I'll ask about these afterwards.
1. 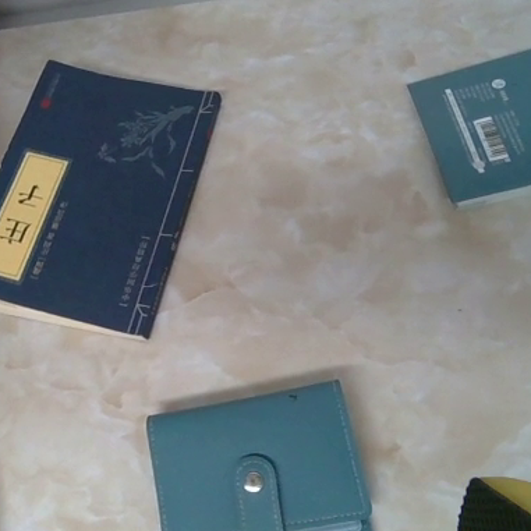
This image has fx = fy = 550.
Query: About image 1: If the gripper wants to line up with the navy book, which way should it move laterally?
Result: Left.
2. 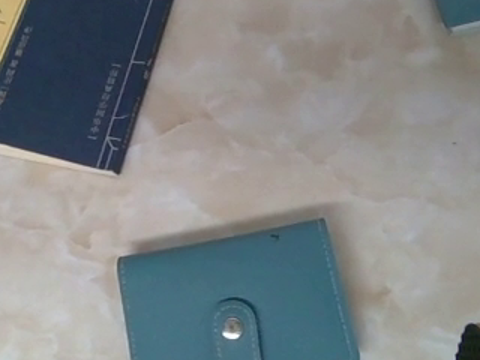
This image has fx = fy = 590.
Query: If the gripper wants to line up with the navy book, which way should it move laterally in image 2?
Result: Left.
